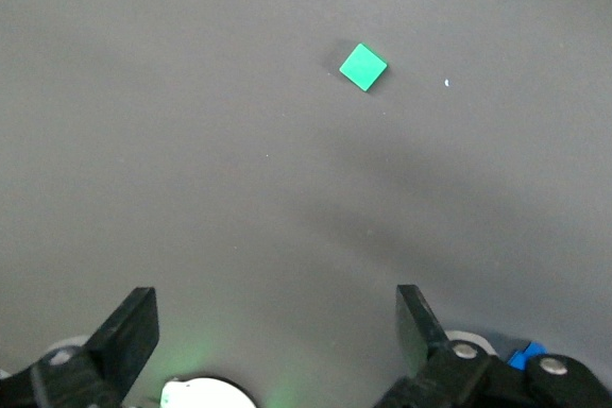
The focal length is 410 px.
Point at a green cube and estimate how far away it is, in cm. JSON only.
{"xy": [362, 67], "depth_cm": 44.7}
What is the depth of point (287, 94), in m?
0.48
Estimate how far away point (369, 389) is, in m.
0.58
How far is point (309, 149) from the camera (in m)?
0.50
